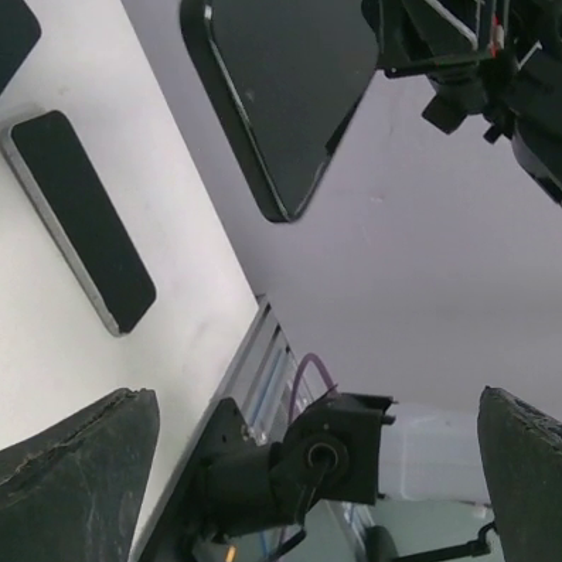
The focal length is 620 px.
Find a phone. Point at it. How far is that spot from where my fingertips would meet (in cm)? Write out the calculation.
Where the fingertips would meet: pixel (313, 405), depth ≈ 14.9 cm
Phone: pixel (38, 142), depth ≈ 37.5 cm
Forward = object depth − fingertip depth = 37.5 − 14.9 = 22.6 cm
Right of the fingertips ≈ -17.1 cm
Down from the fingertips ≈ -13.3 cm
Straight-line distance = √(forward² + right² + down²) = √(22.6² + (-17.1)² + (-13.3)²) = 31.3 cm
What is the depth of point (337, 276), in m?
0.71
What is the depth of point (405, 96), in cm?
62.1
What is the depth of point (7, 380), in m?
0.31
